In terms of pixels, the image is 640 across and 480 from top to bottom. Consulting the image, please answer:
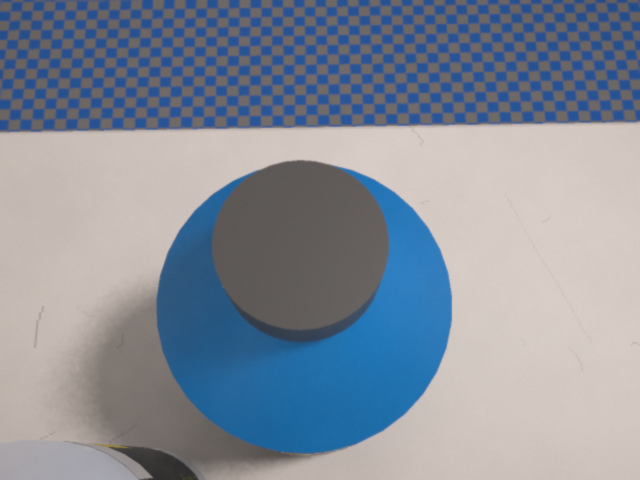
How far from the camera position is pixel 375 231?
12.3 cm

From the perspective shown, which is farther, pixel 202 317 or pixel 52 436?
pixel 52 436

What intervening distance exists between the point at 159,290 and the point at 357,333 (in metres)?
0.052

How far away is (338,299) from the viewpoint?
119 mm

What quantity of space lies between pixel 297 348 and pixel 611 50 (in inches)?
50.01

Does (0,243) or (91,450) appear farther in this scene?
(0,243)

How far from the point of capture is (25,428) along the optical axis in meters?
0.257

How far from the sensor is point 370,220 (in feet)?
0.405

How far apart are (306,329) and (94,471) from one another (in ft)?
0.201

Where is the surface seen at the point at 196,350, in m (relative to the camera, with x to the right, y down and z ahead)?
(-0.026, 0.023, 0.151)

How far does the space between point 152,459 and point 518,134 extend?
187 mm

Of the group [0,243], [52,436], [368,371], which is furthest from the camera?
[0,243]

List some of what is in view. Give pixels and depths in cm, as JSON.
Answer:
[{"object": "bottle", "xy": [307, 289], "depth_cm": 12.0}]

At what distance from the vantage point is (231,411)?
15.2 cm

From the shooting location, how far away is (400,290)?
14.6cm

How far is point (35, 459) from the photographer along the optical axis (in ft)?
0.468

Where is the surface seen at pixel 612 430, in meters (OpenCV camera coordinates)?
(0.105, 0.068, 0.258)

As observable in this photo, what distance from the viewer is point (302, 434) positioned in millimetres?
152
